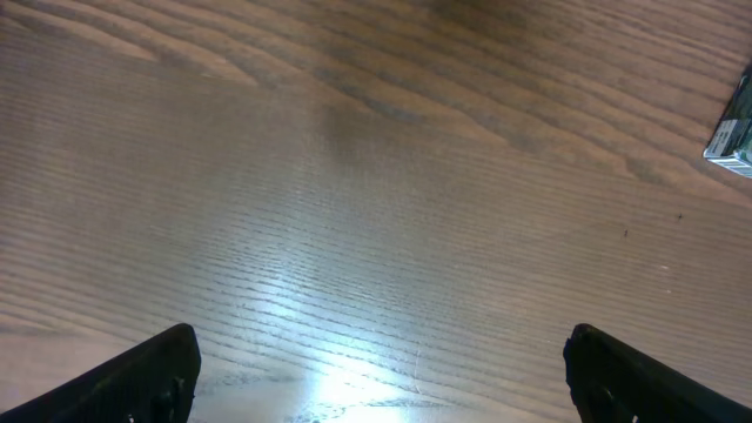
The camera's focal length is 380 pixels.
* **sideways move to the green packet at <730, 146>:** Right: 22.2 centimeters
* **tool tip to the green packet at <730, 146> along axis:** 16.3 centimeters
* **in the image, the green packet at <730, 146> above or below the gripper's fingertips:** Above
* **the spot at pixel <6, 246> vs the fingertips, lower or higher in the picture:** Higher
